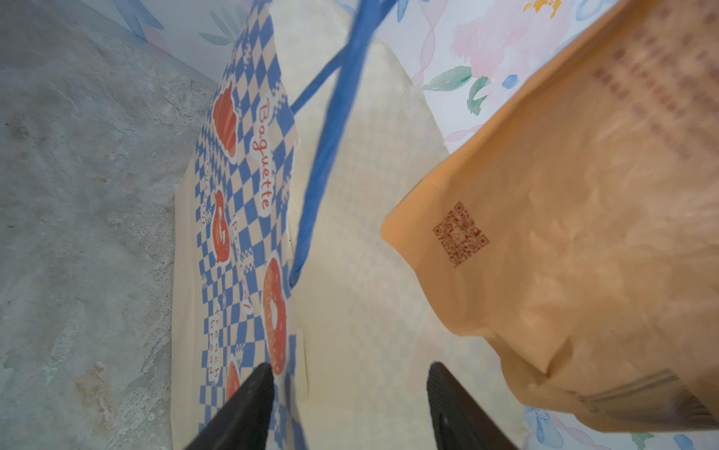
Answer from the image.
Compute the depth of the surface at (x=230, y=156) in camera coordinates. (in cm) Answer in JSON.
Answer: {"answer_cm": 15.4}
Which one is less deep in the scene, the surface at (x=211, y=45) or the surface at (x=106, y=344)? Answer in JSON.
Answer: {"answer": "surface at (x=106, y=344)"}
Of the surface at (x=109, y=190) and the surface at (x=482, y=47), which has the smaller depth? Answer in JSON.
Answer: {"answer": "surface at (x=109, y=190)"}
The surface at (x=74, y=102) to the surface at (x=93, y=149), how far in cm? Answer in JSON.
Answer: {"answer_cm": 5.7}
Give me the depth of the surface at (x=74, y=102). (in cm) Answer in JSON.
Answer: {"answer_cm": 28.1}
